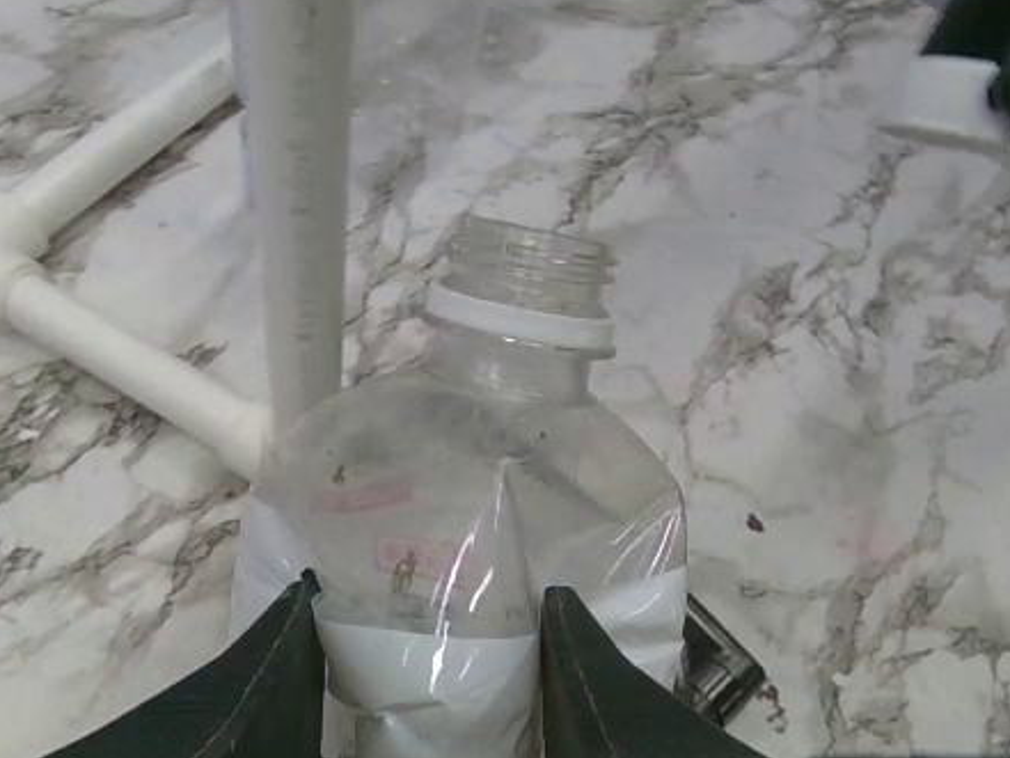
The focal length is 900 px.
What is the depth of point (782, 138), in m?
0.541
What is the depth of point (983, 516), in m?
0.427
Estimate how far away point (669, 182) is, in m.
0.510
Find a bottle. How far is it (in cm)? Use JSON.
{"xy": [466, 482], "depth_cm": 13.6}
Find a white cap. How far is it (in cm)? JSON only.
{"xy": [944, 111], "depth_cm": 15.6}
